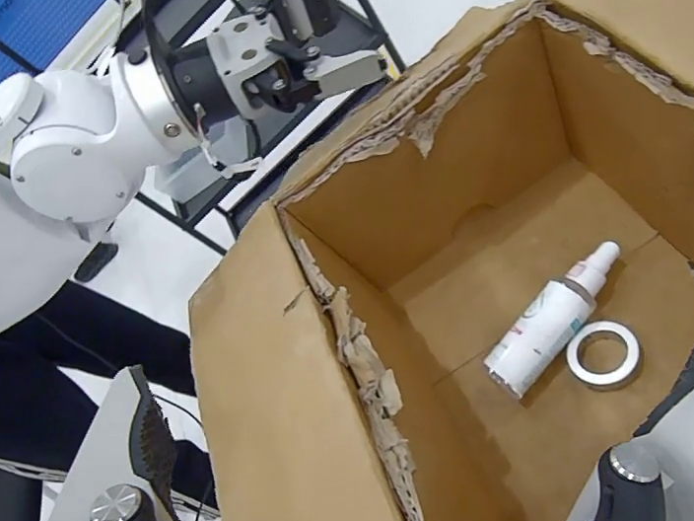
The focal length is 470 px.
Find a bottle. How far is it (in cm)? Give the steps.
Location: (556, 315)
Opposite edges: (500, 383), (615, 242)
Size in the image = √((615 − 500)² + (383 − 242)²) = 182 px
Actual size ≈ 14.0 cm
Distance from the camera = focal length × actual size ÷ size in the image = 470 × 14.0 ÷ 182 = 36.2 cm
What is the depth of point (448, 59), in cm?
32.2
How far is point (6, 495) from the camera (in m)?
1.03
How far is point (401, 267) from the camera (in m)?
0.44
